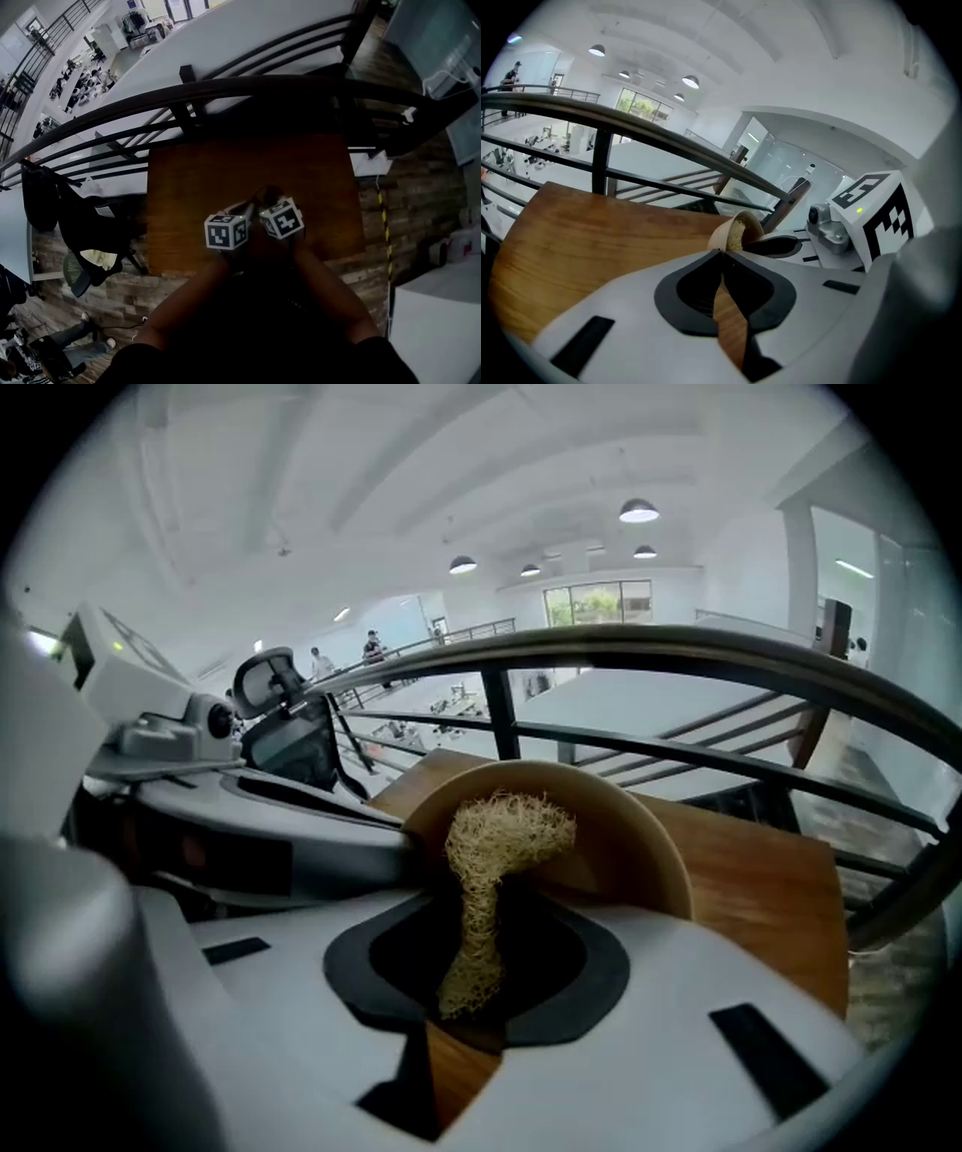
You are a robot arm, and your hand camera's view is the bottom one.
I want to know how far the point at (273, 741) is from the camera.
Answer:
59.6cm.
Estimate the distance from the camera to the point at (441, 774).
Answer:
59.8cm.
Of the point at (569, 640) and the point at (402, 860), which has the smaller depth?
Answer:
The point at (402, 860).
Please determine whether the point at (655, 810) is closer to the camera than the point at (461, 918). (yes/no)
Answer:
No.
